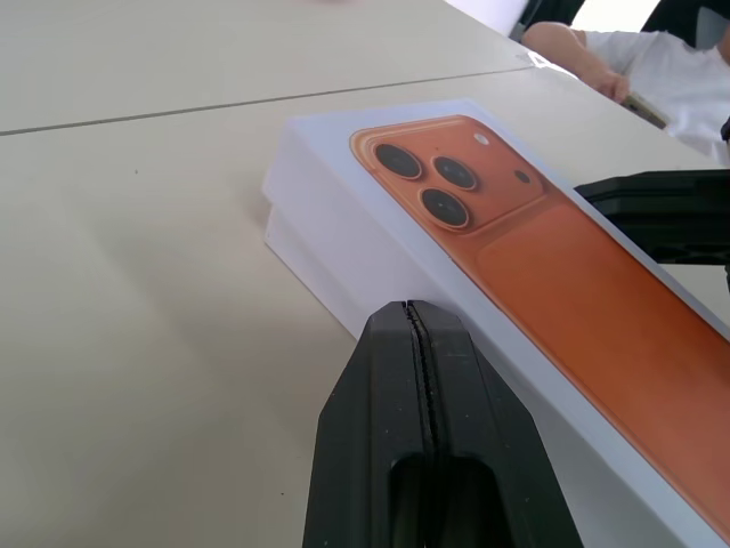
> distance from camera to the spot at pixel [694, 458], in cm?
9.5
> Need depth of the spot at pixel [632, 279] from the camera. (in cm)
13.7
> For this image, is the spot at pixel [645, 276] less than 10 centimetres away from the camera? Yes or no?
No
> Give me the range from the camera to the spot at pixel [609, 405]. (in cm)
9.6
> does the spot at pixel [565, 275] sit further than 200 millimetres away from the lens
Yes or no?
No
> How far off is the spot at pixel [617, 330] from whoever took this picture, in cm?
11.5
